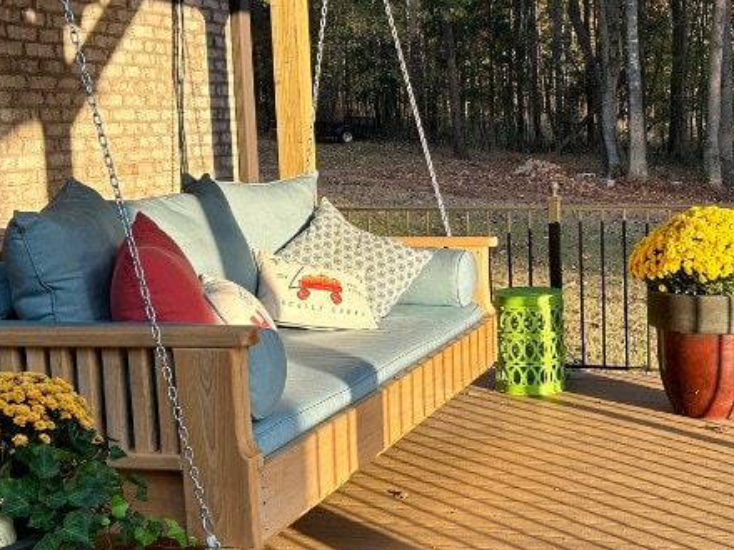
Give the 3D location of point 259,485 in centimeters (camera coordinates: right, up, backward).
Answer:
(-24, -49, -256)

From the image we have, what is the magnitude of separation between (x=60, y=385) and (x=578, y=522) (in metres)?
1.72

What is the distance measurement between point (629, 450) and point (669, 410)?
57cm

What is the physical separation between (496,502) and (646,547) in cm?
59

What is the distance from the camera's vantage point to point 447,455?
13.4 feet

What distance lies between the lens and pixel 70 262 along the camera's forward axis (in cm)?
307

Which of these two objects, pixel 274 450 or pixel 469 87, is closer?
pixel 274 450

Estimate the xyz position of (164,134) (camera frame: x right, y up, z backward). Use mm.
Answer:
(-1083, 762, -5943)

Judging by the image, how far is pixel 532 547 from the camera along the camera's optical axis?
3159mm

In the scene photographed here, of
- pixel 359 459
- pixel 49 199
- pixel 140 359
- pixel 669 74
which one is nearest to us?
pixel 140 359

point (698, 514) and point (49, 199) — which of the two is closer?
point (698, 514)

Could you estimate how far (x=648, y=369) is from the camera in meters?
5.16

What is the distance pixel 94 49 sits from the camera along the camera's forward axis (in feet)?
17.7

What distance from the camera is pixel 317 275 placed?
3963 mm

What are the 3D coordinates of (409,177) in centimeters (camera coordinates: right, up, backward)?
(54, 122, -1355)

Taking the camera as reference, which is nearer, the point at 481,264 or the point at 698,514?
the point at 698,514

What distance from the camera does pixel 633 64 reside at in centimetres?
1207

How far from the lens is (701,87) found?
16554mm

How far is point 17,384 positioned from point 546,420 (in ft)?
8.58

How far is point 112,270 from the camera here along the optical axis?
3176 millimetres

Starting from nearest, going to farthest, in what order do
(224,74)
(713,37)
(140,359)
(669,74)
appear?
(140,359) < (224,74) < (713,37) < (669,74)

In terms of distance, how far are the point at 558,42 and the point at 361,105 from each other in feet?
11.8

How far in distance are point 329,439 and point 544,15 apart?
56.0 ft
